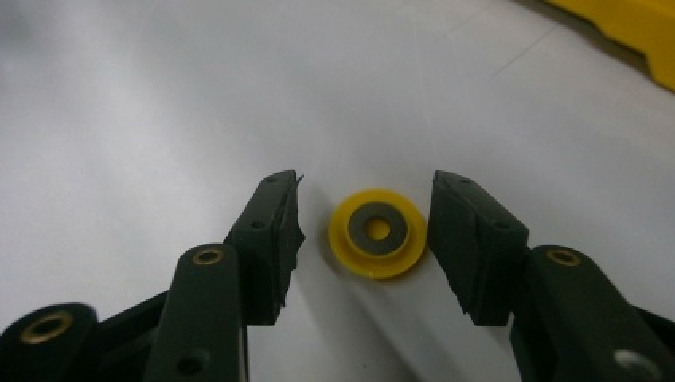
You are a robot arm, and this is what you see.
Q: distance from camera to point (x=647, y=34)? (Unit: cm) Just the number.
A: 12.5
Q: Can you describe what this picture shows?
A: Two black gripper fingers are on either side of a small round yellow piece with a grey ring, which rests on a smooth pale grey surface, with the edge of another yellow object in the top right corner.
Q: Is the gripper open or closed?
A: It is open.
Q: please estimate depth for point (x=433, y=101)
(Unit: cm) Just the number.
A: 13.9
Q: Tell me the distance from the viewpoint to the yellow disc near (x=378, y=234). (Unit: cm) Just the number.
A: 10.8
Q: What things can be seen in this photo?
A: A black two-fingered gripper, a round yellow piece with a grey ring, part of a yellow object in the top right corner, and a pale grey surface.
